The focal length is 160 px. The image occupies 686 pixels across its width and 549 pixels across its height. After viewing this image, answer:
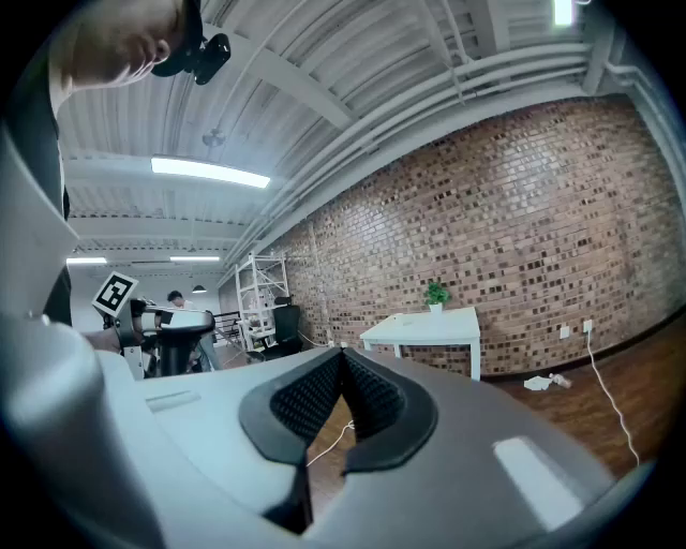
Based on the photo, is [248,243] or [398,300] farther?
[248,243]

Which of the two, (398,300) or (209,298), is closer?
(398,300)

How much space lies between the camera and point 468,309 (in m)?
1.12

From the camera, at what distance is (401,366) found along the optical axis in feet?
0.26

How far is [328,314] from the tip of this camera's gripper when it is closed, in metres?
2.23

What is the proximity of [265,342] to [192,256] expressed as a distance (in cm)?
295.7

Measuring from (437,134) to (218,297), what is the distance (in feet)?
22.35

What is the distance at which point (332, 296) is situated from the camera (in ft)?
7.19

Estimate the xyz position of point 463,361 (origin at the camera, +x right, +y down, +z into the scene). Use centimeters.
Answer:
(110.8, 84.8, 118.4)

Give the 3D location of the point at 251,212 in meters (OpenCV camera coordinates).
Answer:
(-1.971, -1.228, 3.087)

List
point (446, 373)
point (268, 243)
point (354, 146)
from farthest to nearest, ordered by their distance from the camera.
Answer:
point (268, 243), point (354, 146), point (446, 373)

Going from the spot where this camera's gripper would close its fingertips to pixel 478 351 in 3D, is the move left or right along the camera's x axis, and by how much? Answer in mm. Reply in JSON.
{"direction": "right", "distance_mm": 753}

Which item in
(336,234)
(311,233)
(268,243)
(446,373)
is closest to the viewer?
(446,373)

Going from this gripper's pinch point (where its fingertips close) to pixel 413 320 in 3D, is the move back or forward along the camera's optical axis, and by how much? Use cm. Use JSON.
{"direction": "forward", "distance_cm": 117.9}

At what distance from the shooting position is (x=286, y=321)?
2262 mm

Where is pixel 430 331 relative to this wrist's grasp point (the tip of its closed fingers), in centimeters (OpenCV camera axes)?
(56.5, 34.4, 83.3)

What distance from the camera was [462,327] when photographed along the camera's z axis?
2.755 feet

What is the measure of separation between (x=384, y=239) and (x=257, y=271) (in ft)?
6.79

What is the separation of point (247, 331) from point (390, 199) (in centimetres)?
332.7

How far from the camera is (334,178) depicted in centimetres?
210.3

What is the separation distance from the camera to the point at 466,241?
118.1 cm

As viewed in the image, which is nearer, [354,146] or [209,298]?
[354,146]

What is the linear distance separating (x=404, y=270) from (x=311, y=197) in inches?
72.19

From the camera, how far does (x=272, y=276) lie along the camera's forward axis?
3.21 meters

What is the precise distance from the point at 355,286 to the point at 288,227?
176.4cm

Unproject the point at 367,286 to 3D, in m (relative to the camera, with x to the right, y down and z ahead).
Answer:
(0.267, 0.188, 1.837)

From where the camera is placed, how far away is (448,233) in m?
1.28
